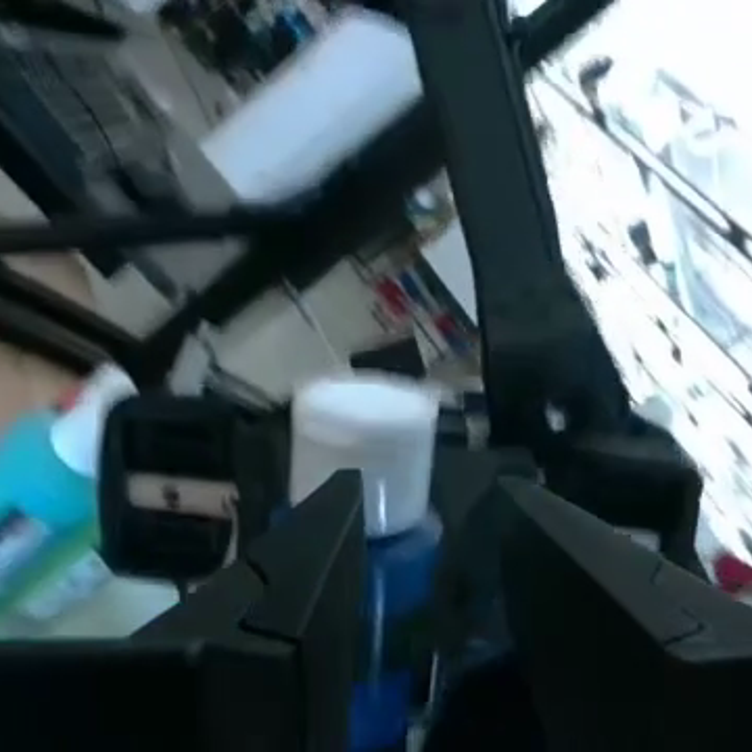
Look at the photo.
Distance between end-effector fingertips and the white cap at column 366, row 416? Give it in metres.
around 0.051 m
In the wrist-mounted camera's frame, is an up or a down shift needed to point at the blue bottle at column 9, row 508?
down
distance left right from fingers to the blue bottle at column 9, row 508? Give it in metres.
0.153 m to the left
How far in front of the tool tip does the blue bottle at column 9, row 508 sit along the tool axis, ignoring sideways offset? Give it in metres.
around 0.136 m
